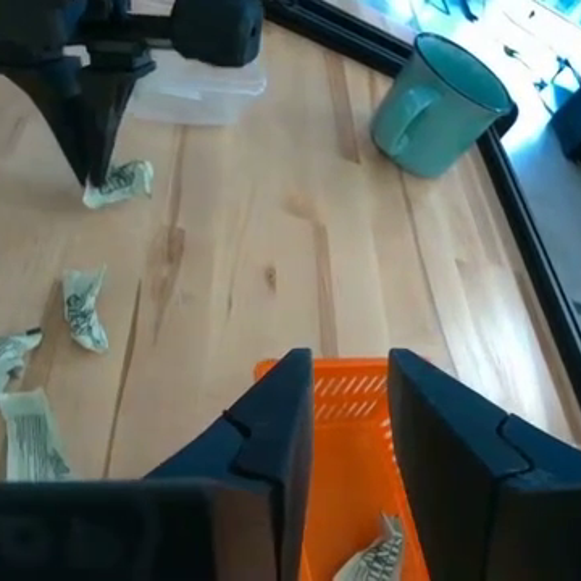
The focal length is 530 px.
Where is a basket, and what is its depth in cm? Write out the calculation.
Pixel: (355, 491)
Edges: (364, 360), (364, 547)
Apparent span = 547 - 360 = 187 px
True span ≈ 9.8 cm
Depth = focal length × true span / apparent span = 530 × 9.8 / 187 = 27.8 cm
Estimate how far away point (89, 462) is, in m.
0.238
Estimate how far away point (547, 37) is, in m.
4.103
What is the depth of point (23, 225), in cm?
29.2
